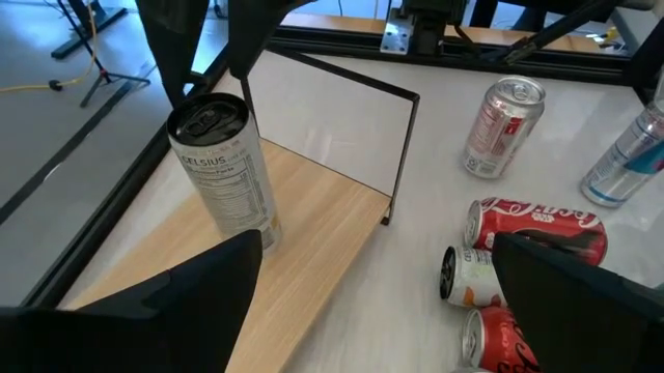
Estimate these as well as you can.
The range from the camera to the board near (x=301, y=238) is 343 millimetres.
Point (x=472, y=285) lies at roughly 304 millimetres from the camera.
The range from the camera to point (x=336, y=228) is 351 millimetres.
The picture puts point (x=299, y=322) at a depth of 290 millimetres.
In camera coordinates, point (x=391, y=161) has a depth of 335 millimetres.
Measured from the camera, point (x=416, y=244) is 393 millimetres away.
